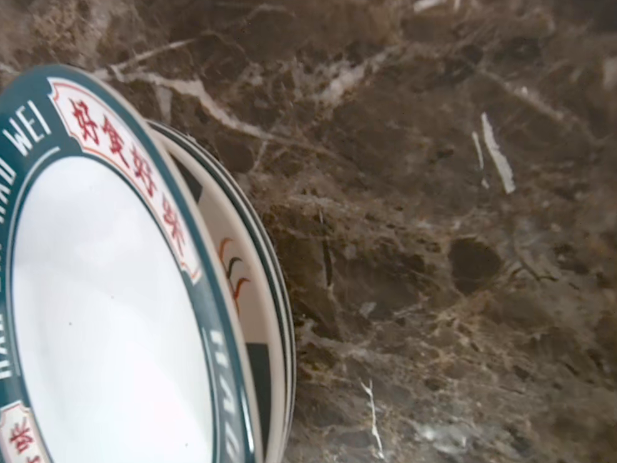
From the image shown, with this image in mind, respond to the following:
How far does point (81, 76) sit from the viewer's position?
11.1 cm

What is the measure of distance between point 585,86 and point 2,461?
252 millimetres

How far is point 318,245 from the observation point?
0.164 metres

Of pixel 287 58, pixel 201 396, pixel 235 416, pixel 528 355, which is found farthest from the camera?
pixel 287 58

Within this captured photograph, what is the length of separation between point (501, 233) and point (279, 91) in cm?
9.6

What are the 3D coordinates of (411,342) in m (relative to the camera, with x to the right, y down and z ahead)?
(0.035, 0.037, 0.152)

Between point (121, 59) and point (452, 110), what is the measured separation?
152 mm

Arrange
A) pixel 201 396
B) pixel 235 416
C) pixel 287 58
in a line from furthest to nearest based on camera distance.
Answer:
pixel 287 58, pixel 201 396, pixel 235 416

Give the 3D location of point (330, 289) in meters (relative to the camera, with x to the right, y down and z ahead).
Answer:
(0.008, 0.021, 0.162)

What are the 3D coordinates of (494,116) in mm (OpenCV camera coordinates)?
(61, -35, 152)

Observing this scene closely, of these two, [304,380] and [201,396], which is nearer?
[201,396]

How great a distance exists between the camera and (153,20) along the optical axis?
19.5 cm

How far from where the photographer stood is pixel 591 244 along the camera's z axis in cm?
14.1

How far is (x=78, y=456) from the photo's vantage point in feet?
0.495

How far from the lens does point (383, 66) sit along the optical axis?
163 millimetres

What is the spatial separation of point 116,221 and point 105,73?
0.349 feet

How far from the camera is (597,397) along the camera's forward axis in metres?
0.137

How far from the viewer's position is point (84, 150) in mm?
128

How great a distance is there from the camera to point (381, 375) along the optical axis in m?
0.154

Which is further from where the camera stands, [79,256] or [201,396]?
[79,256]

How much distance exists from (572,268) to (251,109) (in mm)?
126

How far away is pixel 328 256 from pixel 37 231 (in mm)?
115
